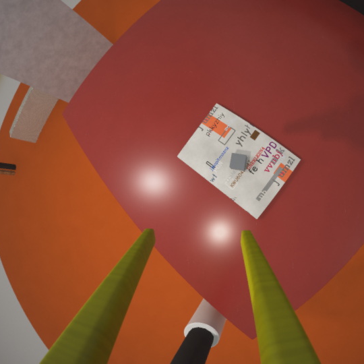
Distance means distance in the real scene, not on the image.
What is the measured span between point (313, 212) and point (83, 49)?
2046 millimetres

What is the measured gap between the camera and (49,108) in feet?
6.227

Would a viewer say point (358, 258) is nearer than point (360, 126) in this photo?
No

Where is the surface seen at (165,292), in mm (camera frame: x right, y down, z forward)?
(-133, 782, 1245)

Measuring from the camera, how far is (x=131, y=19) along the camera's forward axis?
1.602 m

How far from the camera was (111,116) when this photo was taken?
52.8 centimetres

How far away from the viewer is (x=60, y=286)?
1.753 metres

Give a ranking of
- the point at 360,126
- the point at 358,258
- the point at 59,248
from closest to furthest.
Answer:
the point at 360,126, the point at 358,258, the point at 59,248

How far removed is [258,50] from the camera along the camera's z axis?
1.240ft

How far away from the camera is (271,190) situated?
0.345 meters

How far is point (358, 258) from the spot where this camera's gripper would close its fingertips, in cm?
132.4

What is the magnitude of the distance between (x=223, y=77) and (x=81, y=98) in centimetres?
49.6

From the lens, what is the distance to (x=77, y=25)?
1143 mm

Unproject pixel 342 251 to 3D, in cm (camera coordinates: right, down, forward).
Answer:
(32.7, 14.5, 28.8)

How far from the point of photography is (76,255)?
161.6 centimetres

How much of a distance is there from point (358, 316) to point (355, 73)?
1.488 metres

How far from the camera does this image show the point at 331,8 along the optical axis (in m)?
0.290

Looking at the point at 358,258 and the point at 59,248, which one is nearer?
the point at 358,258

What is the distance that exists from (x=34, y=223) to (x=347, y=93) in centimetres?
290.5

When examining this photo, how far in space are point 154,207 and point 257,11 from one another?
2.023ft

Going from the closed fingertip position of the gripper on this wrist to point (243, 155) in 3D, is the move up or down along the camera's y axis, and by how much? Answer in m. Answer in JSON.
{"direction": "up", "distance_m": 0.080}

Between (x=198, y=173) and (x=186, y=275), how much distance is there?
23.3 centimetres

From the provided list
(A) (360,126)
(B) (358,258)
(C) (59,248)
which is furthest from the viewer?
(C) (59,248)

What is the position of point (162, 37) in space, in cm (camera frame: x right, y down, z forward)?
(-7.3, -44.3, 48.8)

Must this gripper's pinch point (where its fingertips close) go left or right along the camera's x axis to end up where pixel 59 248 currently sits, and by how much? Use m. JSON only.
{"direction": "left", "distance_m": 1.327}

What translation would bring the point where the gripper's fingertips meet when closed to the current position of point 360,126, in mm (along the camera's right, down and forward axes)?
(371, -153, 177)
